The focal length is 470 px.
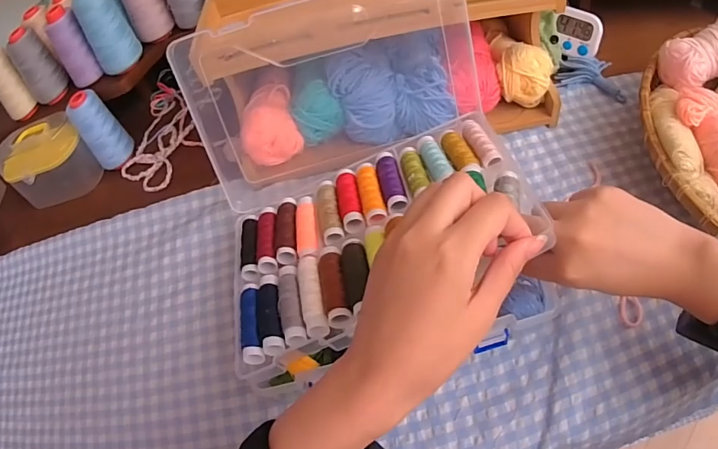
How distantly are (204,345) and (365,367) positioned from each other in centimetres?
21.7

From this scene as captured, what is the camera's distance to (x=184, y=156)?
52.3 centimetres

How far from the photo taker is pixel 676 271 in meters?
0.236

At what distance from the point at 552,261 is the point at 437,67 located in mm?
230

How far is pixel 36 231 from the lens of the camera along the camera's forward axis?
20.82 inches

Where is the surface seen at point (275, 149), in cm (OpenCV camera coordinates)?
(-7.9, -7.0, 43.6)

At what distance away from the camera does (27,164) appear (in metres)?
0.475

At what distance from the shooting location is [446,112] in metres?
0.421

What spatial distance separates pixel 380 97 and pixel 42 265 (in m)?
0.446

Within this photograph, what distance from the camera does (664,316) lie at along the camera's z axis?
0.321 meters

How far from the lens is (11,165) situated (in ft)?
1.584

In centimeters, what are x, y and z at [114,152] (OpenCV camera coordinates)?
(-30.4, -8.4, 52.0)

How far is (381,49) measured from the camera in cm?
46.7

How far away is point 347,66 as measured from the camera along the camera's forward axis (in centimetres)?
42.6

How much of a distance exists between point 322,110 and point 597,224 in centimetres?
27.0

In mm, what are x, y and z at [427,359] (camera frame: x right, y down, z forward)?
(32, 65, 219)
